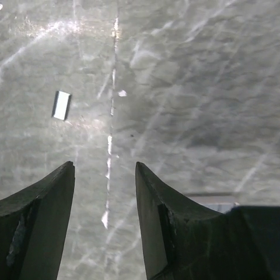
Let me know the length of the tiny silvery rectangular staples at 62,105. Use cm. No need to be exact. 3cm.
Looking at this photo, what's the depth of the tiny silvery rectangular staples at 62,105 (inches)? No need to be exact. 9in.
